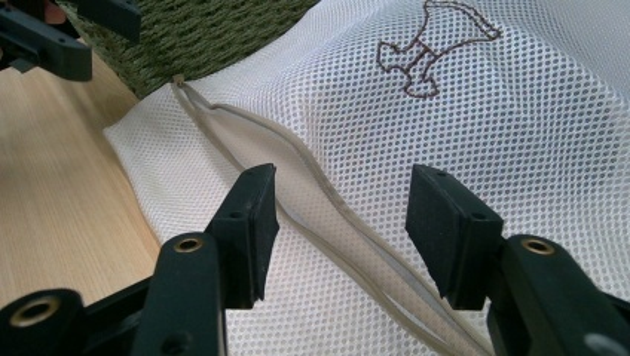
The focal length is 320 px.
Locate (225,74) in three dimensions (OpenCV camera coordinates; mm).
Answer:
(-87, -101, 315)

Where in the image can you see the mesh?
(342, 223)

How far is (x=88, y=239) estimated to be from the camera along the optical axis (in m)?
0.236

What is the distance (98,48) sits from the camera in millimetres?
276

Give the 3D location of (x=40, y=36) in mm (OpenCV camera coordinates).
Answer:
(-134, -69, 157)

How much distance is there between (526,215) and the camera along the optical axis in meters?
0.188

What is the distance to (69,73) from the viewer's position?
0.171m

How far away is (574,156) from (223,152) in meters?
0.244

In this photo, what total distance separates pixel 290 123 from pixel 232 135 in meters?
0.093

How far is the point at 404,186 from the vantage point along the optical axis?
18.7 cm

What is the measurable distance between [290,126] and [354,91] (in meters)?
0.043

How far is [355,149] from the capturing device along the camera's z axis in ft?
0.635

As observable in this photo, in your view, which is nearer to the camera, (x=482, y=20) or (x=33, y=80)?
(x=482, y=20)

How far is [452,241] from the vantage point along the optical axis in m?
0.077

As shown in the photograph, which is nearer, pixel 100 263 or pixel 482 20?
pixel 482 20

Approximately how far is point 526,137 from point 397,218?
8.9 cm

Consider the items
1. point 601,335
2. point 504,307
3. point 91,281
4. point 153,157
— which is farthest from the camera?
point 153,157

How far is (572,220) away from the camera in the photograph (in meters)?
0.187
